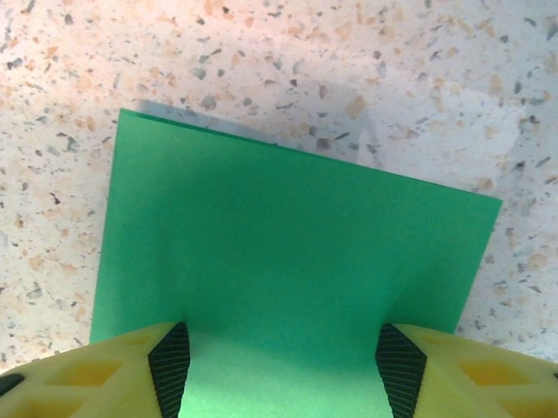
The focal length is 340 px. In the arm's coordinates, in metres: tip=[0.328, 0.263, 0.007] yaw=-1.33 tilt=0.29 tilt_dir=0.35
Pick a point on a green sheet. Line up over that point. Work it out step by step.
Green sheet: at (283, 252)
Going straight down, the gripper lands at: (285, 339)
Offset right in the picture ~ -0.001 m
Offset up in the picture ~ 0.025 m
Picture right, in the arm's axes = (cos(yaw), sin(yaw)) = (cos(-1.33), sin(-1.33)) = (0.238, -0.971)
Picture up, in the arm's axes = (-sin(yaw), cos(yaw)) = (0.971, 0.238)
Move = offset right * picture right + offset up * picture up = -0.001 * (0.238, -0.971) + 0.025 * (0.971, 0.238) = (0.024, 0.007) m
New position = tip + move = (0.328, 0.263) + (0.024, 0.007) = (0.352, 0.270) m
Distance to move = sqrt(0.024**2 + 0.007**2) = 0.025 m
Lined up to begin with (within 0.02 m)? 0.025 >= 0.02, so no
